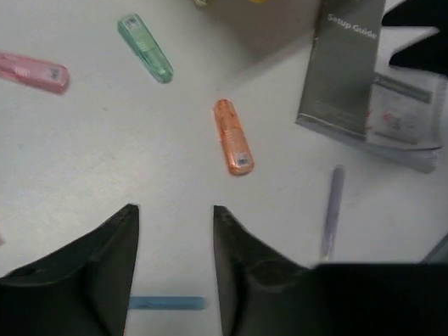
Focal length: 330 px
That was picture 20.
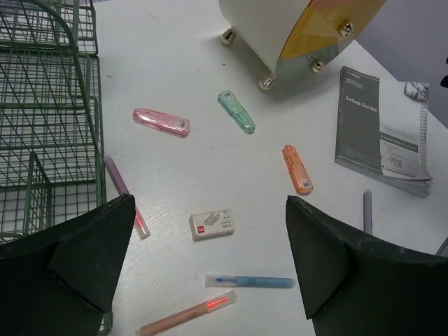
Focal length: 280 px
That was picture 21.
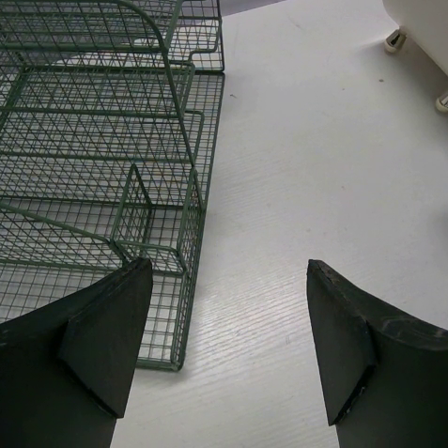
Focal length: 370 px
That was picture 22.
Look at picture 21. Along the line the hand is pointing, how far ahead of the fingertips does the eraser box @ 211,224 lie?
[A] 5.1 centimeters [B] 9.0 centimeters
B
